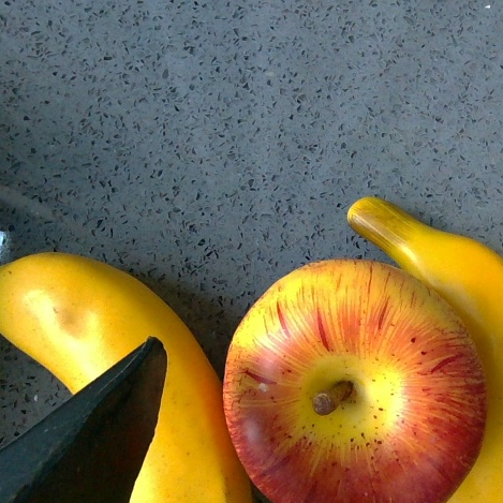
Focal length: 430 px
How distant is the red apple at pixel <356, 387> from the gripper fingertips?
1.5cm
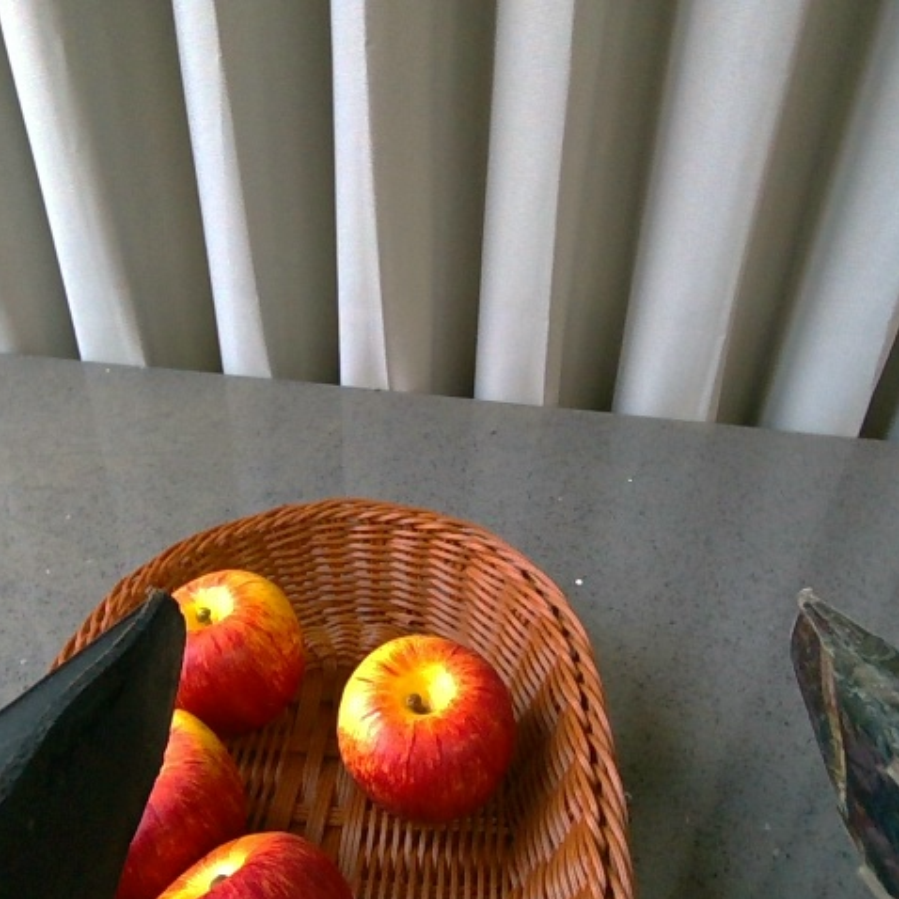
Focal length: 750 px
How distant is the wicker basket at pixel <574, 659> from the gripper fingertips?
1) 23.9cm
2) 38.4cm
1
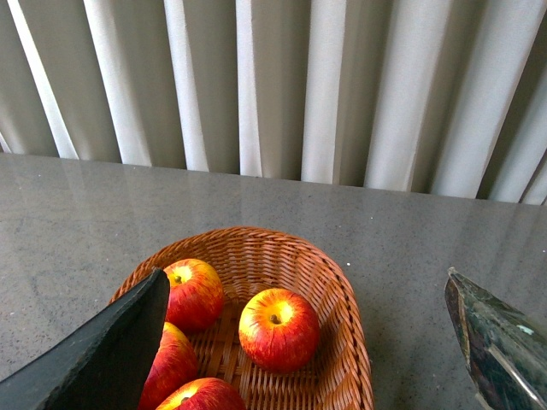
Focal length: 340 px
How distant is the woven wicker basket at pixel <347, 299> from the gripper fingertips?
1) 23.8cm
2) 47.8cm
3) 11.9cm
1
